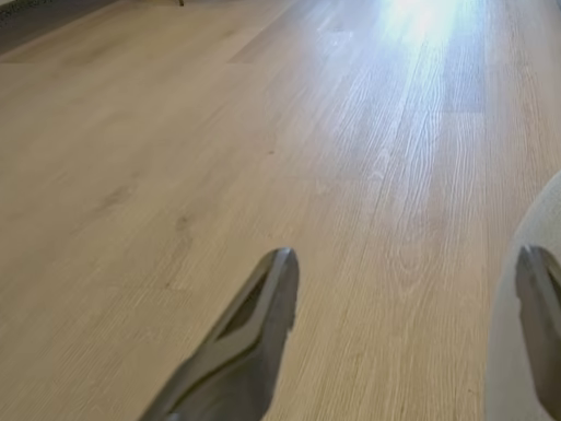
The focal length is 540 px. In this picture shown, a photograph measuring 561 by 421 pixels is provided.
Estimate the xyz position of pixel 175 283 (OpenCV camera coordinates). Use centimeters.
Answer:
(-13.7, 9.8, 79.3)

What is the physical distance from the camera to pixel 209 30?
1850 millimetres

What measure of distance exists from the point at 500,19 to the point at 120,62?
1156mm

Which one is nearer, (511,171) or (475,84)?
(511,171)

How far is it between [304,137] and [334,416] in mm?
648

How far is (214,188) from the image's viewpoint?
0.987 m

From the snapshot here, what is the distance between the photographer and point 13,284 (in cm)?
85.4

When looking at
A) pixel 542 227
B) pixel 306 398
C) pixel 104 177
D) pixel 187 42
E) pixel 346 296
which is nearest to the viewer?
pixel 542 227

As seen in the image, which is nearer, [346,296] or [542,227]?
[542,227]

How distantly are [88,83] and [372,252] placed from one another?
41.90 inches

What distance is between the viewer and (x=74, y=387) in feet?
2.208

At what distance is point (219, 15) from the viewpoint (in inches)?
79.53

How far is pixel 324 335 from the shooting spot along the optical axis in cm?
65.9

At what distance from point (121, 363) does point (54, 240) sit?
324 mm

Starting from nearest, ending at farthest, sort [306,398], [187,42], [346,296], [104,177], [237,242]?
[306,398], [346,296], [237,242], [104,177], [187,42]

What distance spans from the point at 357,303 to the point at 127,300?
12.07 inches

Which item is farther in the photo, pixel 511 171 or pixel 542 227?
pixel 511 171

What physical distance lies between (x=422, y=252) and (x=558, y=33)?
1.072 meters

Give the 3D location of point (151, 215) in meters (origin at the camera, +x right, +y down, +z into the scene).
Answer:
(-0.204, 0.007, 0.951)

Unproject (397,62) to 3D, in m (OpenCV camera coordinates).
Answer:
(0.305, -0.392, 1.392)

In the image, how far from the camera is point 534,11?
63.79 inches

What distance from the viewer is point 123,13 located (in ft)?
7.173

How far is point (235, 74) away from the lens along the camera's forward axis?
1.465 metres
